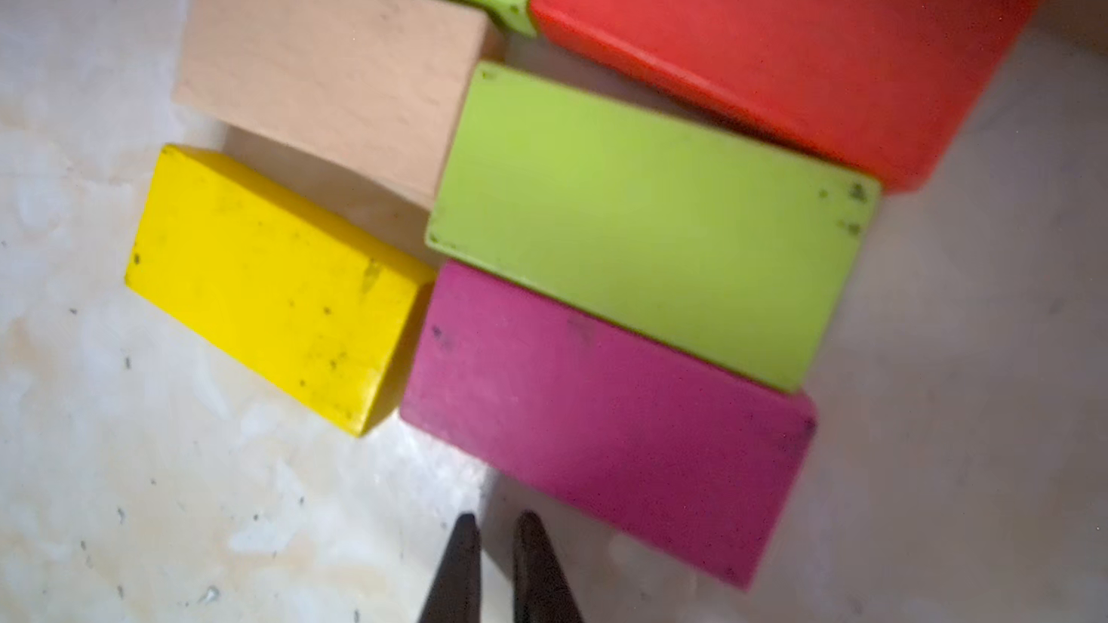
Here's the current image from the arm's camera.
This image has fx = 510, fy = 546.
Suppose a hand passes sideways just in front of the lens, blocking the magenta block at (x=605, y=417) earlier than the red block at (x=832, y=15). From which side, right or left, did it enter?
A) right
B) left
B
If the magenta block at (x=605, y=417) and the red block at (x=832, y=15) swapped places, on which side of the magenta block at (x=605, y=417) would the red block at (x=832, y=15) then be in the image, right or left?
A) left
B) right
A
